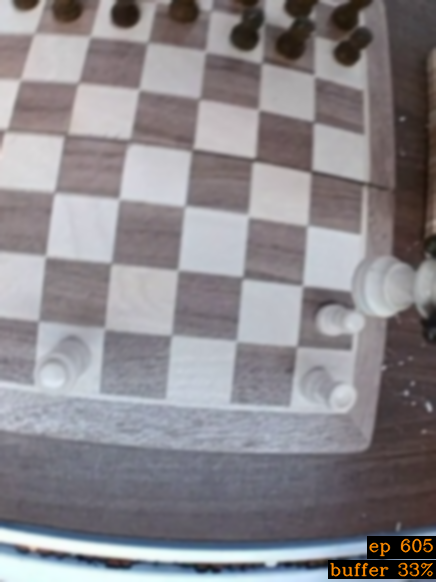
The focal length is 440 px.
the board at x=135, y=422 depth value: 0.192 meters
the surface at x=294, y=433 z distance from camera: 0.207 meters
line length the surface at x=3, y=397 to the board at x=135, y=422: 0.063 meters
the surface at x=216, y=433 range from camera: 0.199 meters
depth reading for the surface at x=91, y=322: 0.189 meters
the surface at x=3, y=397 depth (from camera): 0.180 meters
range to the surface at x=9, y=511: 0.199 meters
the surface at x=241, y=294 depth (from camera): 0.203 meters
